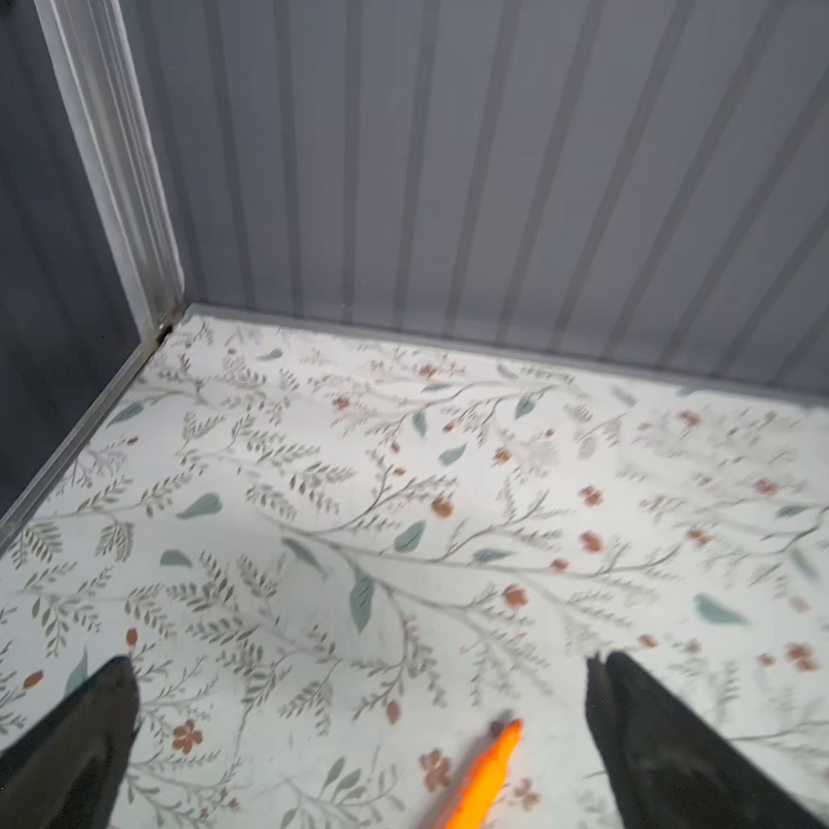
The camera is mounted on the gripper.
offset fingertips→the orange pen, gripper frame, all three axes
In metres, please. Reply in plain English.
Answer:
0.057 m to the right, 0.159 m down and 0.062 m forward, gripper frame.
